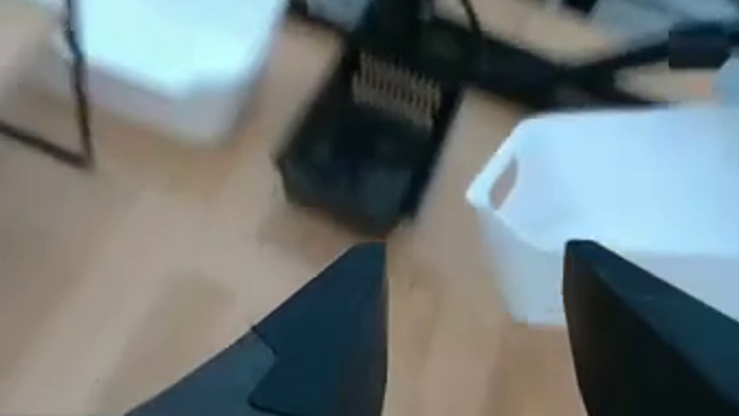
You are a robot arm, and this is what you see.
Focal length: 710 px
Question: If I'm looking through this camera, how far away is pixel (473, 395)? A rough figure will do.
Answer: Roughly 503 millimeters

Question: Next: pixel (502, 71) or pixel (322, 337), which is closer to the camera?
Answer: Pixel (322, 337)

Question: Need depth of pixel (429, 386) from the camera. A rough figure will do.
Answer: Roughly 500 millimeters

